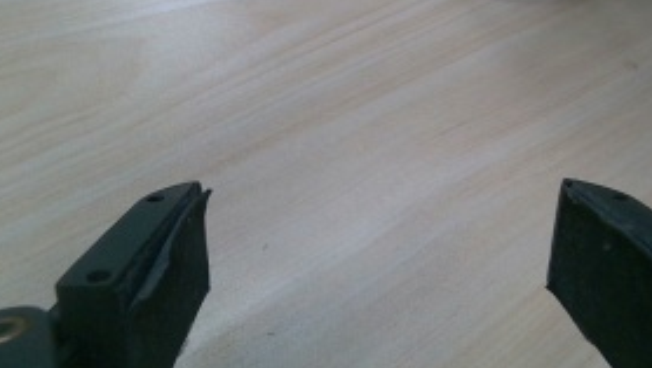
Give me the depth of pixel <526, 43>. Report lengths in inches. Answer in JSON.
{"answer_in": 8.3}

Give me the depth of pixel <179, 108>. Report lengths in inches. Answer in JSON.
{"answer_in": 6.6}

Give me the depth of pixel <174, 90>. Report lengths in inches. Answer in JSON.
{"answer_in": 6.8}

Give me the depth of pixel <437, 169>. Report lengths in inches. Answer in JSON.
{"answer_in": 6.6}

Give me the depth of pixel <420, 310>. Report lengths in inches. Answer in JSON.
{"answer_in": 5.5}

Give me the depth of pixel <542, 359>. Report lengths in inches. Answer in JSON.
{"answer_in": 5.4}

